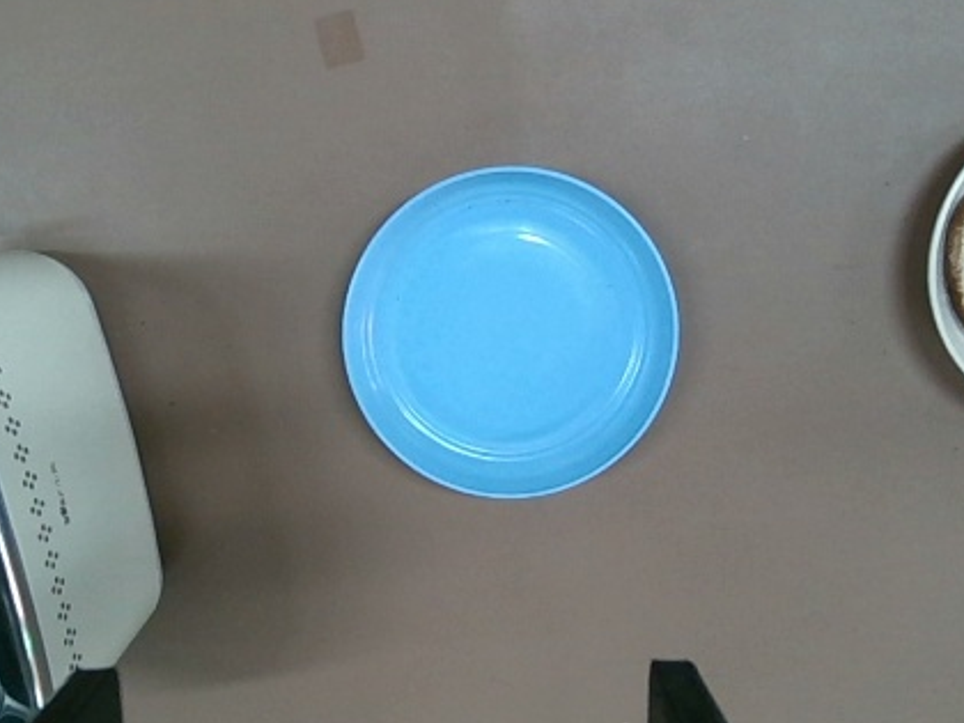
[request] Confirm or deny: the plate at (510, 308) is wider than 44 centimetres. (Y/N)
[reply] N
